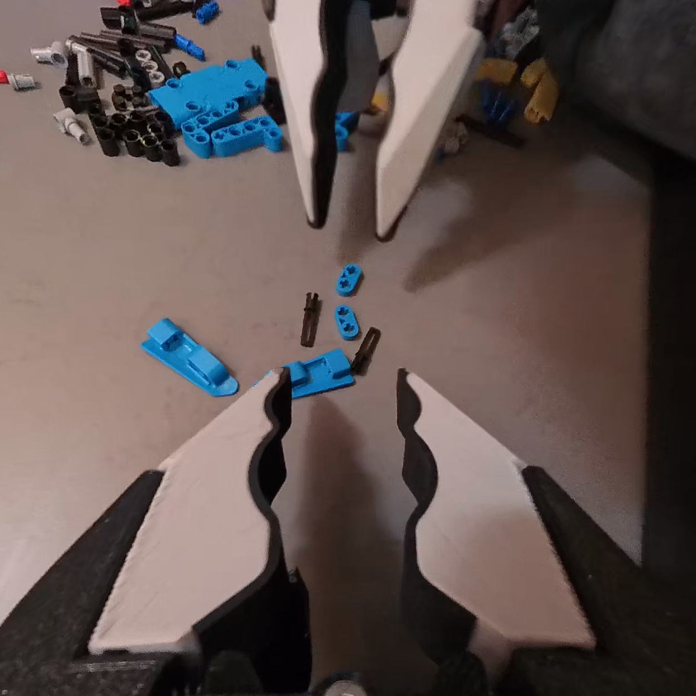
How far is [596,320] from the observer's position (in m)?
0.216

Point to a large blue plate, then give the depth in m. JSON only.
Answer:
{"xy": [210, 92], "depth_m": 0.238}

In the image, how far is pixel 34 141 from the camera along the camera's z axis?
21.8cm

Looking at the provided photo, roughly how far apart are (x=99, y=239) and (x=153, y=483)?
147 millimetres

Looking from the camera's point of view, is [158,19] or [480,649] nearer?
[480,649]

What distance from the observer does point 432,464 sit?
0.093 metres

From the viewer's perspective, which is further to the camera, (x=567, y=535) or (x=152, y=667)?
(x=567, y=535)

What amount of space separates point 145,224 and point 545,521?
19.6 centimetres

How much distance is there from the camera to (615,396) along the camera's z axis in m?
0.196

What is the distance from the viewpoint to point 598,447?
18.3 cm

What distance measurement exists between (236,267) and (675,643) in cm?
18.7

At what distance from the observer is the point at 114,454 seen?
0.510 ft

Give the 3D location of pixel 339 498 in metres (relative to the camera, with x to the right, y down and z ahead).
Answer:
(-0.003, 0.056, 0.158)

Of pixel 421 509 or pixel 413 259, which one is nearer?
pixel 421 509

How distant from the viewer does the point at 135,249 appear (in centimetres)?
19.8

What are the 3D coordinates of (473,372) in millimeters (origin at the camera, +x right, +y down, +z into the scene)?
(54, 13, 192)

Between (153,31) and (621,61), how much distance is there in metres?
0.227

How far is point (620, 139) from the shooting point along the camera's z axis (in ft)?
0.929
